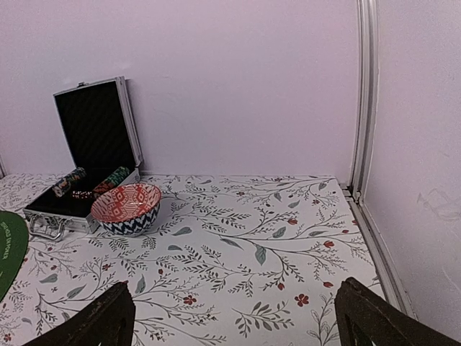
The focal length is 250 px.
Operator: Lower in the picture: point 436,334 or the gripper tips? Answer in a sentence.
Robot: In the picture, point 436,334 appears lower than the gripper tips.
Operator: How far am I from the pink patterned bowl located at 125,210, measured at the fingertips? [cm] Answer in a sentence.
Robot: It's 35 cm.
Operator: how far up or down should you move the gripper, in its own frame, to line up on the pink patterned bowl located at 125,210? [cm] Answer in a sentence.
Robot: The gripper should go 14 cm down.
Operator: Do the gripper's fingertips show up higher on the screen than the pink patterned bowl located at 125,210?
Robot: No.
